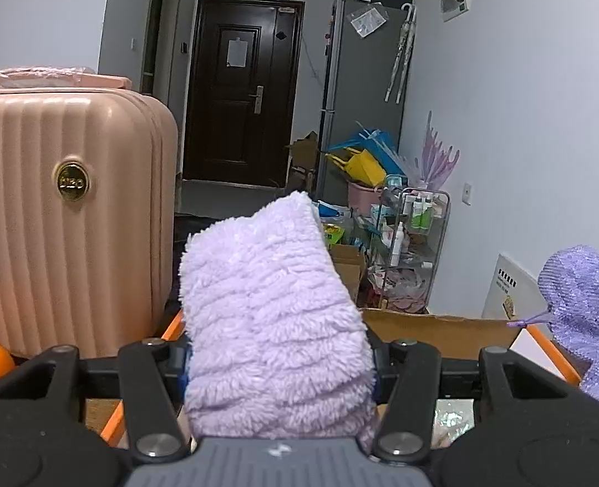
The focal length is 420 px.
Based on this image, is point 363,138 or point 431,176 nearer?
point 431,176

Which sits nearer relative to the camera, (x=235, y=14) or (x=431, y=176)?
(x=431, y=176)

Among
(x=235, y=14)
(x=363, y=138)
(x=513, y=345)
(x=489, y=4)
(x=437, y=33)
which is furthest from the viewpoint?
(x=235, y=14)

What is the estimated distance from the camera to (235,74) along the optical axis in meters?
4.147

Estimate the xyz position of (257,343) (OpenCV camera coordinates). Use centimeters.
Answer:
(-1.0, 2.4, 9.8)

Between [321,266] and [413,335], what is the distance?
0.929 feet

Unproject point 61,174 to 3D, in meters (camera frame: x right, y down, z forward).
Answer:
(-0.160, -0.045, 0.244)

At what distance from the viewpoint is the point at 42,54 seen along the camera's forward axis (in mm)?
2029

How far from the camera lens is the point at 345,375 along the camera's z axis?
93mm

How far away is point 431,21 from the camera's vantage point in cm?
213.7

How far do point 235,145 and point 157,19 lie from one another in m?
1.663

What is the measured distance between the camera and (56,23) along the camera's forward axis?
6.473 ft

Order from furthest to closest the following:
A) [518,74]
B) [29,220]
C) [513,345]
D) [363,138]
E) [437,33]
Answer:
1. [363,138]
2. [437,33]
3. [518,74]
4. [513,345]
5. [29,220]

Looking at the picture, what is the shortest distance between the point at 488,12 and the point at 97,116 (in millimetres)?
1753

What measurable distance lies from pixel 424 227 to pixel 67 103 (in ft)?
5.526

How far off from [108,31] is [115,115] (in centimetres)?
245.9

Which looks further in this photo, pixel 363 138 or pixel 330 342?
pixel 363 138

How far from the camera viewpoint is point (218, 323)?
0.106 metres

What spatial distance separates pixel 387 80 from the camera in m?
2.624

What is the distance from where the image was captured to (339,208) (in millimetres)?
2730

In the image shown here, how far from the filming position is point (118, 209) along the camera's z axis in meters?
0.260

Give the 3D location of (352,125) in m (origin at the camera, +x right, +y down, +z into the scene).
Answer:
(0.363, -0.793, 2.723)

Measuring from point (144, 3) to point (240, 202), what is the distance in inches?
82.61
